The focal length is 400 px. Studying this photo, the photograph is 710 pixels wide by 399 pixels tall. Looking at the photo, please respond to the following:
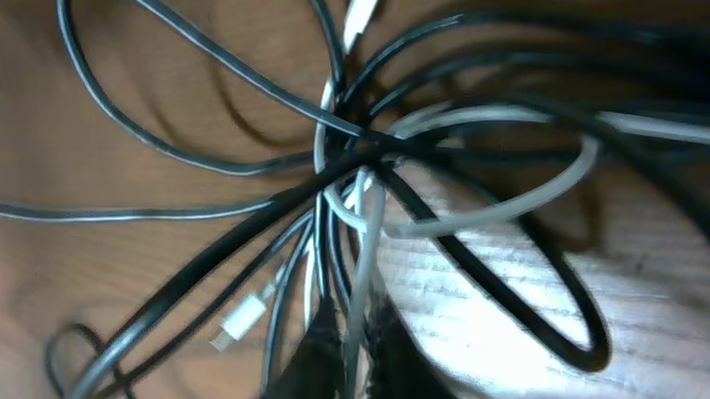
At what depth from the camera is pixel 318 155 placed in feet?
0.437

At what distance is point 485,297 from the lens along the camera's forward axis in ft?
0.430

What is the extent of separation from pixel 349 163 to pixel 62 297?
0.913ft

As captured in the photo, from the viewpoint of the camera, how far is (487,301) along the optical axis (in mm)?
131

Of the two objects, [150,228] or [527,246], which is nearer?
[527,246]

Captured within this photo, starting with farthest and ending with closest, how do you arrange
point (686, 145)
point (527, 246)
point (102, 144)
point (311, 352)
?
point (102, 144), point (527, 246), point (686, 145), point (311, 352)

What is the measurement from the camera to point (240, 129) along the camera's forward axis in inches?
6.63

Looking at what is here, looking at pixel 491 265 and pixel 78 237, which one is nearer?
pixel 491 265

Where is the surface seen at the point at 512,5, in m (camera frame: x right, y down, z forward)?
(0.044, -0.055, 0.111)

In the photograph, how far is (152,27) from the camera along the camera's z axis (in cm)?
18.3

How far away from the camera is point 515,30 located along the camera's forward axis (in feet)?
0.369

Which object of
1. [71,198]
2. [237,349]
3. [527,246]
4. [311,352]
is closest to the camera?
[311,352]

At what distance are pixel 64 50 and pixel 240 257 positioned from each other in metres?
0.166

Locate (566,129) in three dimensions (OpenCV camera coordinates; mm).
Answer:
(58, -19, 110)

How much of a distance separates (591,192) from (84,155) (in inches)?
10.15

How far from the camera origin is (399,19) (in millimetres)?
127

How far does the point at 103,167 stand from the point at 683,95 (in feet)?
0.845

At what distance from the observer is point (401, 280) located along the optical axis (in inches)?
5.70

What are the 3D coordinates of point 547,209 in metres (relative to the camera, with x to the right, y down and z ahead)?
(0.056, 0.003, 0.117)

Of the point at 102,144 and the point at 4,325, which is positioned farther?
the point at 4,325

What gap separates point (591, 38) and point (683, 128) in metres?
0.031

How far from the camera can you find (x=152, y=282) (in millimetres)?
220

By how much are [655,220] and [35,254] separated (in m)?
0.365
